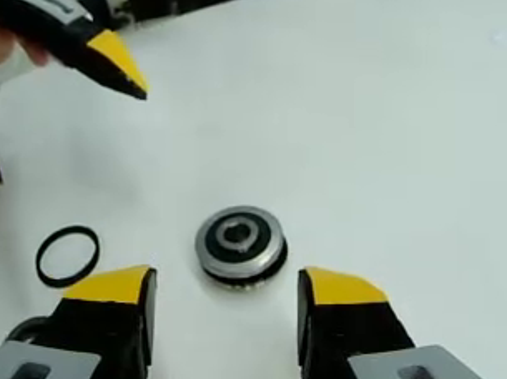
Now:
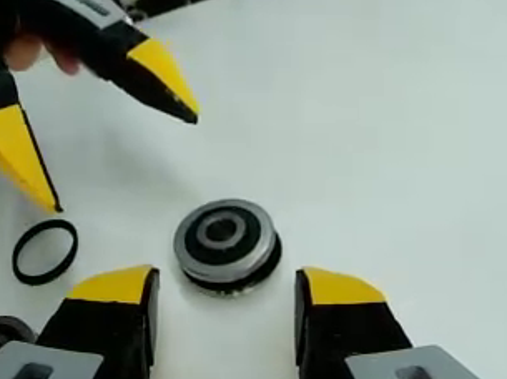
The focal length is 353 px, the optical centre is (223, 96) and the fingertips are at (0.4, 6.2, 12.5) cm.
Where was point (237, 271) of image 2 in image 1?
[251, 270]
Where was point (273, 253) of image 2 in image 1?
[280, 255]
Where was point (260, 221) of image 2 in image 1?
[270, 226]
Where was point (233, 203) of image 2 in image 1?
[247, 210]
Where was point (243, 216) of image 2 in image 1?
[256, 221]
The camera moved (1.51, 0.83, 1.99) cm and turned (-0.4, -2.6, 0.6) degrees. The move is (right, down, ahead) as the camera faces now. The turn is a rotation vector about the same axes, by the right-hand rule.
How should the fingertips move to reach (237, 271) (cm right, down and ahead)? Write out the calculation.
Match in image 1: (251, 270)
Lens distortion: too large to triangulate
Estimated depth ≈ 11.9 cm
Right of the camera ≈ 0.5 cm
Down from the camera ≈ 6.5 cm
Offset = (right, down, depth) - fingertips = (0.5, 6.5, 11.9) - (0.4, 6.2, 12.5) = (0.1, 0.3, -0.6) cm
Would the fingertips close on that exact spot? yes
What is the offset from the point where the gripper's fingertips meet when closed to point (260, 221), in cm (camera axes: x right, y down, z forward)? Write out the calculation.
Match in image 1: (270, 226)
Lens distortion: small
With the camera's turn undone = (270, 226) rotated by (0.4, 2.6, -0.6) degrees = (288, 224)
Shift in x = 288 - 260 = 28 px
Pixels from centre = 288 - 223 = 65 px
Depth = (focal length * move right - pixels from centre * move ahead) / shift = (353 * 1.51 - 65 * 1.99) / 28 = (533.03 - 129.35) / 28 = 403.68 / 28 = 14.4 cm
Right of the camera ≈ 1.6 cm
Down from the camera ≈ 5.4 cm
Offset = (right, down, depth) - fingertips = (1.6, 5.4, 14.4) - (0.4, 6.2, 12.5) = (1.2, -0.8, 1.9) cm
Would the fingertips close on that exact spot? no
